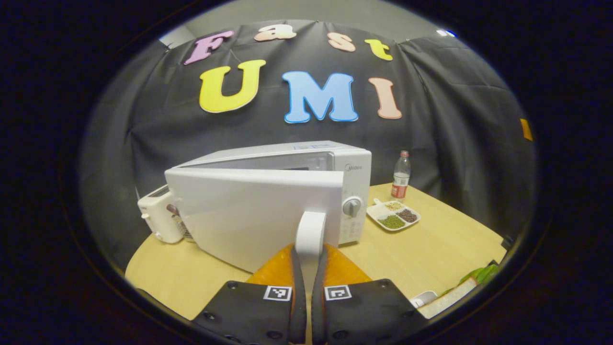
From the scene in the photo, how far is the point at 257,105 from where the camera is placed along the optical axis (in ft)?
2.078

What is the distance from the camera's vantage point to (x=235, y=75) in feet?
1.833

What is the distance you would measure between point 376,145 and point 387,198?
34.0 cm

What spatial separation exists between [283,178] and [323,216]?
53mm

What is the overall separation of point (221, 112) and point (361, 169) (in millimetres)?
681

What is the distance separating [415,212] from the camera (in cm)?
47.3

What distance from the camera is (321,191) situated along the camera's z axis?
0.132 m

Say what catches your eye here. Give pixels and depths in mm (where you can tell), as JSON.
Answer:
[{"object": "food", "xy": [480, 274]}, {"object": "white microwave", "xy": [352, 165], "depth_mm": 282}, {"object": "plastic bottle", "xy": [400, 175], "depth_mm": 530}, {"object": "small white appliance", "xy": [155, 218]}]

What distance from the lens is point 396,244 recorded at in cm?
34.6

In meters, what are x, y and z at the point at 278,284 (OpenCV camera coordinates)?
(-0.017, 0.075, 0.069)

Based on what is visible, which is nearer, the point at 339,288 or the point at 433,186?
the point at 339,288

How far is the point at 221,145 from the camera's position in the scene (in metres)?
0.640

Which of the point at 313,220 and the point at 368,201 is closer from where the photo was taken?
the point at 313,220

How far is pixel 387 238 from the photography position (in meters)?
0.380

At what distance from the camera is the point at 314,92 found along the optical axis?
67.1cm

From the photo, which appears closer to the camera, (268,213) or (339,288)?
(339,288)

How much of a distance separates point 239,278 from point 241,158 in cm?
31.7

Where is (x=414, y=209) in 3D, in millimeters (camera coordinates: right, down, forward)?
(445, 157, 501)
